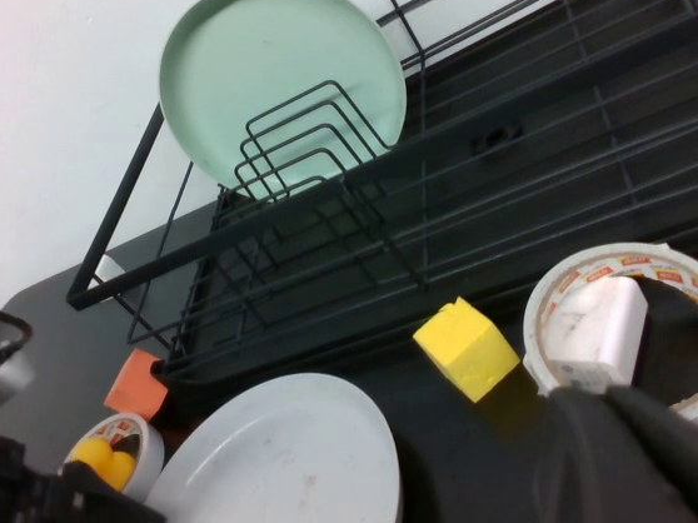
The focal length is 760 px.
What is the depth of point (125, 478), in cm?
52.0
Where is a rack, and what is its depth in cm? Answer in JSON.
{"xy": [546, 147], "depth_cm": 53.2}
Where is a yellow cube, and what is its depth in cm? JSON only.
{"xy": [463, 342], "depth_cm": 42.0}
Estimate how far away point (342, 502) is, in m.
0.413
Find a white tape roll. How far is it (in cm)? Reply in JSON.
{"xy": [661, 263], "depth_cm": 38.6}
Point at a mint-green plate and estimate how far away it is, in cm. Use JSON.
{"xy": [260, 41], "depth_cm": 55.9}
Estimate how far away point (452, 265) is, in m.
0.498
